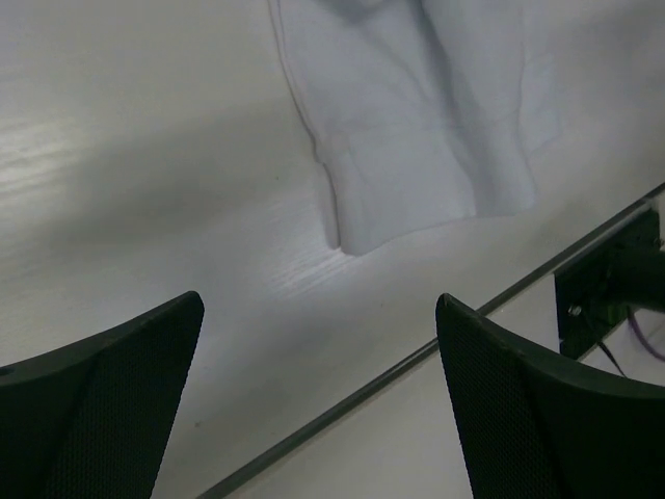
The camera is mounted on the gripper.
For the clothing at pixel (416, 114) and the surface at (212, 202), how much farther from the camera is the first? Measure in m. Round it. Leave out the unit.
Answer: 0.06
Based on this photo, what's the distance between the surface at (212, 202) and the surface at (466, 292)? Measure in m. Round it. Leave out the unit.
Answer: 0.22
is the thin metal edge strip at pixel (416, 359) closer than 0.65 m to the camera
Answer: Yes
